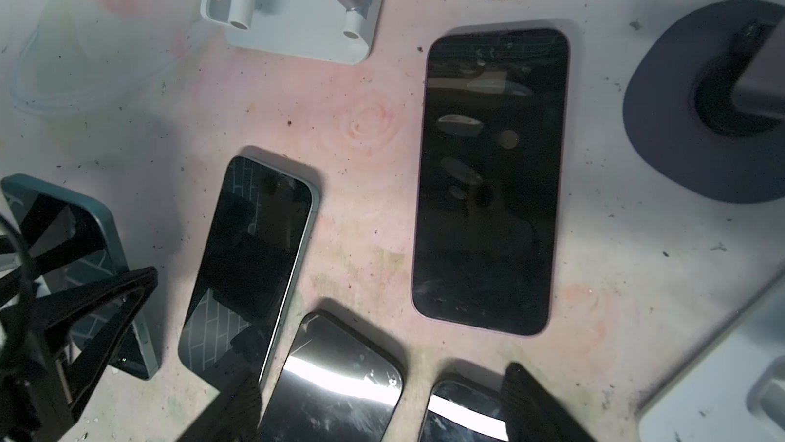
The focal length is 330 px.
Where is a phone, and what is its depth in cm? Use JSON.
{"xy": [268, 202], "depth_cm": 21.5}
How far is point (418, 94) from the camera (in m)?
0.197
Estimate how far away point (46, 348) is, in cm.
16.0
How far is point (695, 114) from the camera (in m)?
0.154
